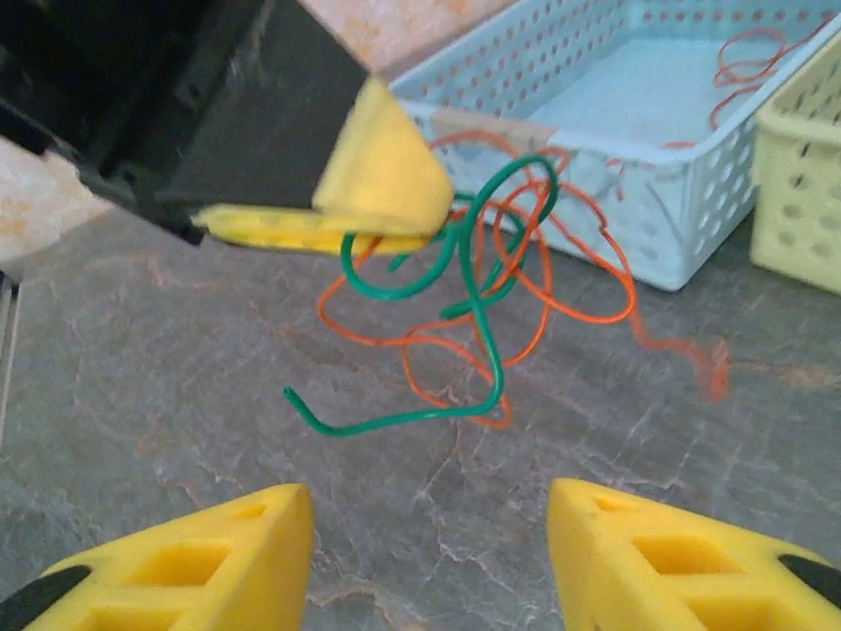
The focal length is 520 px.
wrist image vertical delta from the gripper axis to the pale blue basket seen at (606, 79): Up: 6.0 cm
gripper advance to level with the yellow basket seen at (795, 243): 14.7 cm
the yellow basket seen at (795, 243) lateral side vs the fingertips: Right
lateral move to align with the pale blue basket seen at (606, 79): Right: 14.9 cm
